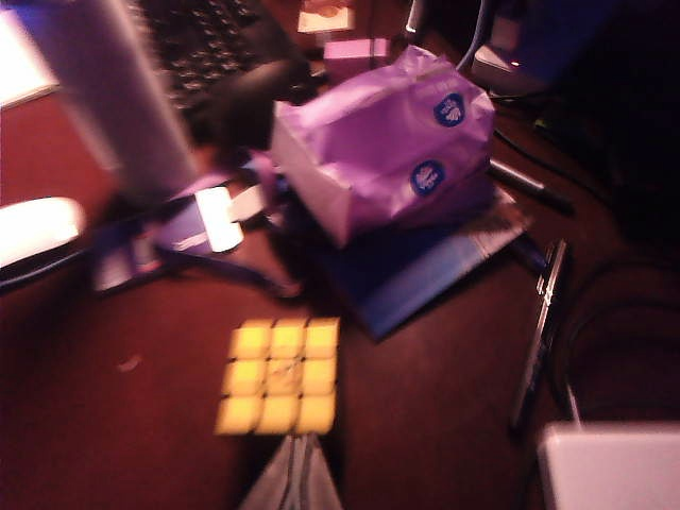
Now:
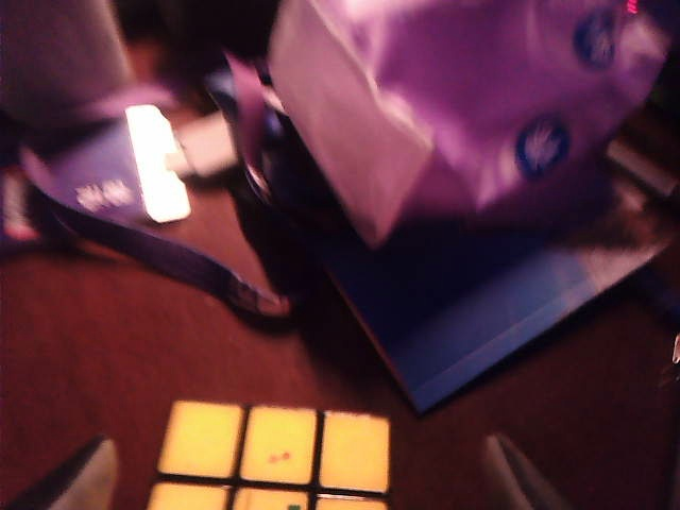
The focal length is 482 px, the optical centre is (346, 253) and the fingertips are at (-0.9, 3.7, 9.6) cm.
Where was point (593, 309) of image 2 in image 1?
[486, 268]
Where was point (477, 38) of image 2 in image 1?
[375, 125]
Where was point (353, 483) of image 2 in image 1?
[319, 353]
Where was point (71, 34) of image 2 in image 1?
[161, 153]
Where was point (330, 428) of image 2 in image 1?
[309, 332]
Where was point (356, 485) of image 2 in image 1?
[320, 354]
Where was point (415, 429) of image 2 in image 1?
[373, 350]
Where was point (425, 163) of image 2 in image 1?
[349, 199]
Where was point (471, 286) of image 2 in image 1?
[404, 264]
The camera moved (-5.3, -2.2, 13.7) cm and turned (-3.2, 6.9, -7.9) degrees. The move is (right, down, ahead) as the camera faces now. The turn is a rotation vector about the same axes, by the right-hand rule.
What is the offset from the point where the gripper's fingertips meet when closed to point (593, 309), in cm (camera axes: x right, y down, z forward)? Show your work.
Same point in image 1: (486, 268)
Lens distortion: small
Corrected for the turn = (486, 268) rotated by (3.2, -6.9, 7.9) degrees = (423, 256)
Shift in x = 423 - 593 = -170 px
Pixels from centre = 423 - 346 = 77 px
Depth = (focal length × move right - pixels from centre × move ahead) / shift = (482 × (-5.3) - 77 × 13.7) / (-170) = (-2554.6 - 1054.9) / (-170) = -3609.5 / (-170) = 21.2 cm
Right of the camera = (x - centre x) × depth / focal length = (593 - 346) × 21.2 / 482 = 10.9 cm
Down from the camera = (y - centre y) × depth / focal length = (309 - 253) × 21.2 / 482 = 2.5 cm
From the fingertips = (right, down, depth) - fingertips = (10.9, 2.5, 21.2) - (-0.9, 3.7, 9.6) = (11.8, -1.2, 11.6) cm
Between the fingers? no
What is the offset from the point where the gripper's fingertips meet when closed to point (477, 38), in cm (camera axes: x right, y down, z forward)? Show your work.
Same point in image 1: (375, 125)
Lens distortion: small
Corrected for the turn = (375, 125) rotated by (3.2, -6.9, 7.9) degrees = (337, 97)
Shift in x = 337 - 477 = -140 px
Pixels from centre = 337 - 346 = -9 px
Depth = (focal length × move right - pixels from centre × move ahead) / shift = (482 × (-5.3) - (-9) × 13.7) / (-140) = (-2554.6 - (-123.3)) / (-140) = -2431.3 / (-140) = 17.4 cm
Right of the camera = (x - centre x) × depth / focal length = (477 - 346) × 17.4 / 482 = 4.7 cm
Down from the camera = (y - centre y) × depth / focal length = (38 - 253) × 17.4 / 482 = -7.8 cm
From the fingertips = (right, down, depth) - fingertips = (4.7, -7.8, 17.4) - (-0.9, 3.7, 9.6) = (5.6, -11.5, 7.8) cm
Between the fingers? no
